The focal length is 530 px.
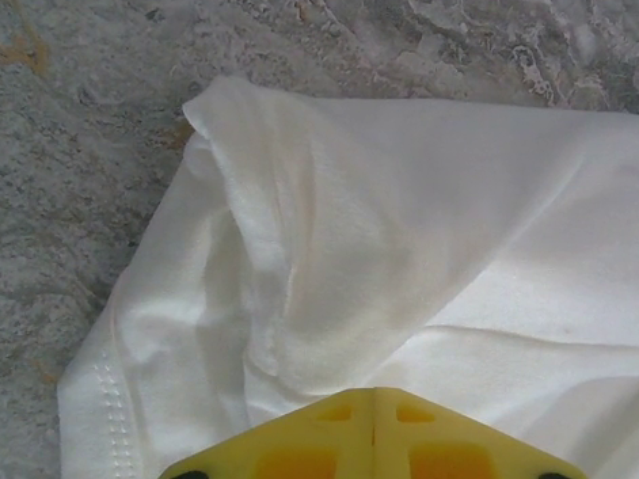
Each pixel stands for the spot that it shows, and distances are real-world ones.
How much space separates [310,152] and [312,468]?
0.050m

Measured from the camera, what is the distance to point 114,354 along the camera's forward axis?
0.385 feet

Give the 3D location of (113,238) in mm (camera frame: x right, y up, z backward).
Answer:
(-46, 0, -124)

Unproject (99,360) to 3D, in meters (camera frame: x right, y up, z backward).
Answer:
(-0.046, -0.025, -0.117)

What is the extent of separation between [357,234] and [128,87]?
63mm

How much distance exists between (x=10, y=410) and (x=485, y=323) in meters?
0.108

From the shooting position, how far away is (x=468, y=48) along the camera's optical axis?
132 millimetres

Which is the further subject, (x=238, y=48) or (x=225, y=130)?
(x=238, y=48)

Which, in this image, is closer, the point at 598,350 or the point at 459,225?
the point at 459,225

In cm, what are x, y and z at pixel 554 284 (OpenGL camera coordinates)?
(4.8, -0.9, -10.5)

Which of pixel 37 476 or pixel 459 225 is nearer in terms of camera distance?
pixel 459 225

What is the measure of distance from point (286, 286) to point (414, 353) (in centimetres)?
3.8

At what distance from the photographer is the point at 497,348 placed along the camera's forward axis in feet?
0.386

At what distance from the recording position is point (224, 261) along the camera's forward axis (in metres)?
0.119

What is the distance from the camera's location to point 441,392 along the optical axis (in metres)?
0.123

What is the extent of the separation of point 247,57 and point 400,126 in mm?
39

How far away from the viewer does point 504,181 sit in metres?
0.103

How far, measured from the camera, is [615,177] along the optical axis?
0.111 m

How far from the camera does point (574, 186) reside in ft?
0.352

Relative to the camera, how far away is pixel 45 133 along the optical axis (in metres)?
0.117

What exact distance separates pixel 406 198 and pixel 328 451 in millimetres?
46
